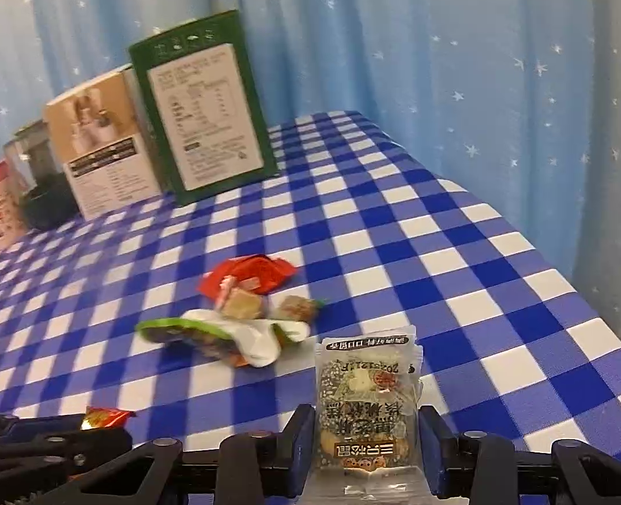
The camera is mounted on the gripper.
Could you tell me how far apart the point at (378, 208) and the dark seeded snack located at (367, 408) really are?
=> 262 mm
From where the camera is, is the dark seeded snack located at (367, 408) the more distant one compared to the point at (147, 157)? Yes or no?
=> No
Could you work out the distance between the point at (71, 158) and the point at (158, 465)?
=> 572 mm
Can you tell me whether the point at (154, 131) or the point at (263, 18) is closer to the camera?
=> The point at (154, 131)
